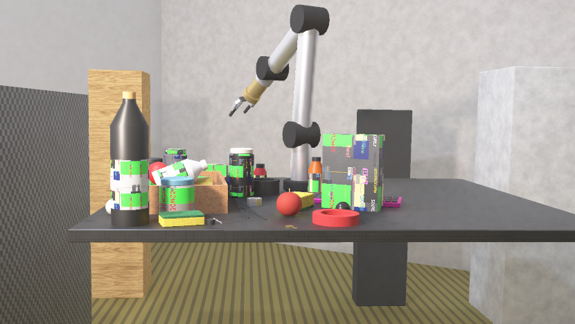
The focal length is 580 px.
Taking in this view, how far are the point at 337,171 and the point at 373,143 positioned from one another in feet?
0.429

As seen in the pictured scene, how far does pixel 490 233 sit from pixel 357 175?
39.2cm

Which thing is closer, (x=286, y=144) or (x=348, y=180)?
(x=348, y=180)

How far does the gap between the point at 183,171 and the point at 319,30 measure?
68.2cm

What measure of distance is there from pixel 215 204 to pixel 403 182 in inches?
40.33

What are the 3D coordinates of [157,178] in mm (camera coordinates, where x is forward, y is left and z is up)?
(1635, 367, -47)

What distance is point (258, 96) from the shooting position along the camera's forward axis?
236.3cm

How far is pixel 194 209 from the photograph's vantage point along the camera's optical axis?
1.450 meters

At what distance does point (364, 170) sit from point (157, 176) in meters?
0.583

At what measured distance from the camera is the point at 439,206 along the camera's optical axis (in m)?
1.711

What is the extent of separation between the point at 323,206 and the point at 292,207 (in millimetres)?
191

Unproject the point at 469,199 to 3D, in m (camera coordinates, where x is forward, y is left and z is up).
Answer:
(1.863, -0.587, -0.121)

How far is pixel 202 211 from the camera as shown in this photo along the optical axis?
1525mm

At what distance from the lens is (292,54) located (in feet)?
6.937

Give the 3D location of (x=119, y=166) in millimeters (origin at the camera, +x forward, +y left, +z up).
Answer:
(1325, 385, -10)

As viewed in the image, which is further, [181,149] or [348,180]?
[181,149]

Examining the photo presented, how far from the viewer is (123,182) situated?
52.21 inches

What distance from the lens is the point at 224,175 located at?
200.0 centimetres

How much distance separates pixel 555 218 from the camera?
1.542m

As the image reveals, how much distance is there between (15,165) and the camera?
161.5 centimetres
